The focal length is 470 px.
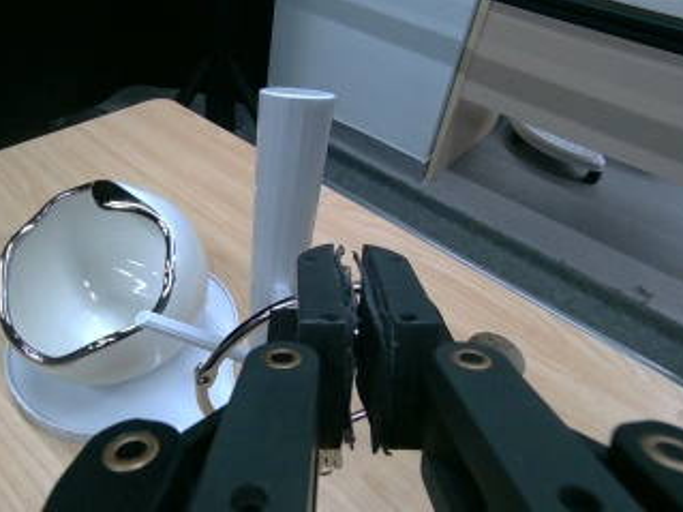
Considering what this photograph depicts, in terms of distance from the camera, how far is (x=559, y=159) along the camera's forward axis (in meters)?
1.827

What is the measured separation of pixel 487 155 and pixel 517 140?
236 millimetres

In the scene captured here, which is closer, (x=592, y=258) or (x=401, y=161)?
(x=592, y=258)

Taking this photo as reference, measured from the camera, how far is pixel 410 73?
150.6 cm

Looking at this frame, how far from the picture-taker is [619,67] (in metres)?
1.198

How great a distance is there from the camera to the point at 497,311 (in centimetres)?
43.9

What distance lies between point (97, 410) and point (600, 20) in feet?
3.976

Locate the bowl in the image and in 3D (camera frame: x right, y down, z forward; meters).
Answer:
(99, 288), at (-0.183, 0.024, 0.339)

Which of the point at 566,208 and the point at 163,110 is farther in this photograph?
the point at 566,208

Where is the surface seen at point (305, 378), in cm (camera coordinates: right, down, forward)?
(-0.5, 1.7, 6.6)

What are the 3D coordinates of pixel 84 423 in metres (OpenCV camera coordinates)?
(-0.166, 0.108, 0.289)

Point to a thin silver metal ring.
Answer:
[223, 363]

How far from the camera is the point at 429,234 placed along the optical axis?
1.494m

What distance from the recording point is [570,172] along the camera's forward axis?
6.188ft

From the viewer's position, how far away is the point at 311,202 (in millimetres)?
140

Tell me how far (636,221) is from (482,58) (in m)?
0.841

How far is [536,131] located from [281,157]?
1.918 m

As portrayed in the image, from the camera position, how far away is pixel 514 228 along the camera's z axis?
1.564 metres

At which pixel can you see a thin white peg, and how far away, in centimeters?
(178, 328), 18.1 centimeters

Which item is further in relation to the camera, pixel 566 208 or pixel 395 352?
pixel 566 208
